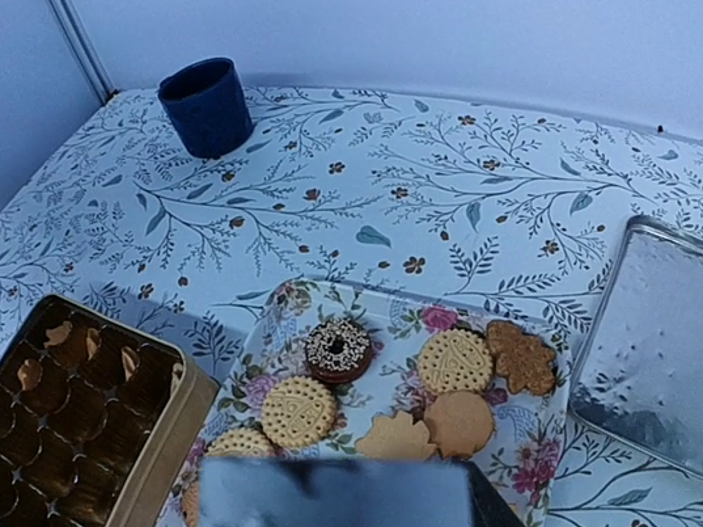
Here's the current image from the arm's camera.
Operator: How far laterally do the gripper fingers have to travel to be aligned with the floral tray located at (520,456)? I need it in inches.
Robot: Right by 3.5 inches
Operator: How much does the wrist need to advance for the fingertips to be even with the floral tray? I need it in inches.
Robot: About 3.8 inches
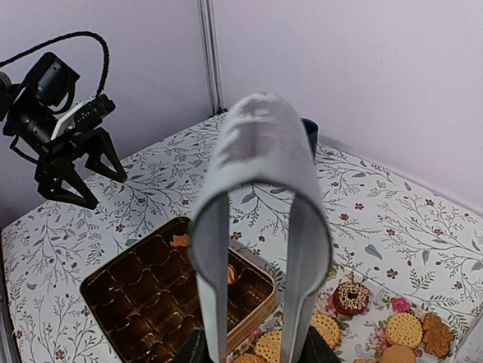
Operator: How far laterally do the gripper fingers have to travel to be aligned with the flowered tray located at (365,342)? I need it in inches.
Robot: Right by 5.1 inches
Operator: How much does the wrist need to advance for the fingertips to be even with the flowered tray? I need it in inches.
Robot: About 4.4 inches
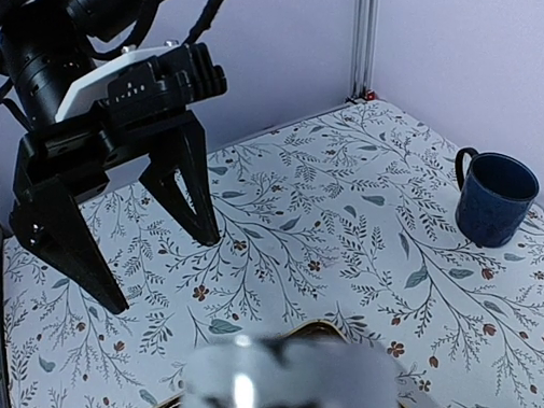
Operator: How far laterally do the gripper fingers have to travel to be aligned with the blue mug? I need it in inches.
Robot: Right by 8.2 inches
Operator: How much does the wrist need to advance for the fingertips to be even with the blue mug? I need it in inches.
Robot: About 11.1 inches
